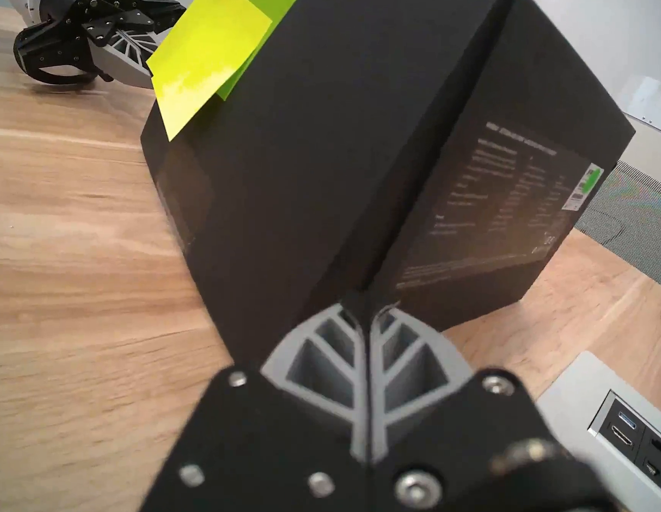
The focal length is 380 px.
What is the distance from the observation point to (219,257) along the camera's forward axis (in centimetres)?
15.8

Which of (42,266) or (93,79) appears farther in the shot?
(93,79)

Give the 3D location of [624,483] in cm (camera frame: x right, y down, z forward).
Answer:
(14.4, 12.0, 15.6)

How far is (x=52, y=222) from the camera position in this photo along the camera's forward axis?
16.7cm

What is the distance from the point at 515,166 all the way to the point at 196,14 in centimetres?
20.2

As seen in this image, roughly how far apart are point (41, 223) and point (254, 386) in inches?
5.95

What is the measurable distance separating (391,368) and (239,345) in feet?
0.235

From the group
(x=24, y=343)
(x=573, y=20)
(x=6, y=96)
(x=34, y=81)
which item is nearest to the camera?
(x=24, y=343)

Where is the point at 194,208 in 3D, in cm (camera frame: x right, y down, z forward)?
(-6.5, -2.2, 17.8)

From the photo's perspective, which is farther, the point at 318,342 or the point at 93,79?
the point at 93,79

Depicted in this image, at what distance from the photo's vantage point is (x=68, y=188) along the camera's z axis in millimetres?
193

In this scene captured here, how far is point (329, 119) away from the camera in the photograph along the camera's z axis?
120 millimetres

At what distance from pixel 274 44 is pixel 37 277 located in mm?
135

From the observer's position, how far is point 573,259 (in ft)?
1.514

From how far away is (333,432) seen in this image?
0.074 meters

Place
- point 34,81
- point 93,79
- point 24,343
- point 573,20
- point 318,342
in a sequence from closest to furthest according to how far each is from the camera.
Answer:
point 318,342 < point 24,343 < point 34,81 < point 93,79 < point 573,20

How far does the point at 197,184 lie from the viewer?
0.177 meters

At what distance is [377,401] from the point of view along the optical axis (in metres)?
0.079

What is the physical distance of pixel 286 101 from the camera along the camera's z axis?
0.446ft

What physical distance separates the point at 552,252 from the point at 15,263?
12.33 inches

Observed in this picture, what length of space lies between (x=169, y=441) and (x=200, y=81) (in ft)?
0.511

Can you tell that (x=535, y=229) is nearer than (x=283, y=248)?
No

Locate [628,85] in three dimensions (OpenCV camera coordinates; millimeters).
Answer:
(1745, -967, 1762)
